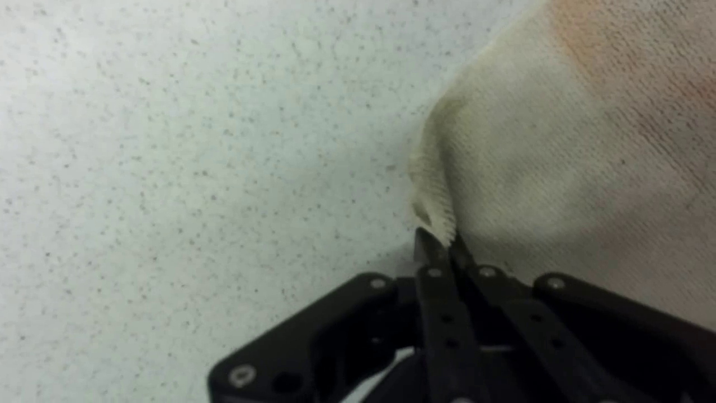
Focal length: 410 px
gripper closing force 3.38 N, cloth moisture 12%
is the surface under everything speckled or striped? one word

Speckled

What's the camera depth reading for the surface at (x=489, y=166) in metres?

0.164 m

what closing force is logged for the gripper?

The gripper's closing force is 3.38 N.

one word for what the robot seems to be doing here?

Grasping

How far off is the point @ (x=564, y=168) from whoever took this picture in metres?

0.162 m

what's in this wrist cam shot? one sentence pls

A black gripper is pinching the edge of an off-white cloth with orange-brown patches, over a white speckled surface.

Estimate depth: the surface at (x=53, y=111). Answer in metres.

0.157 m

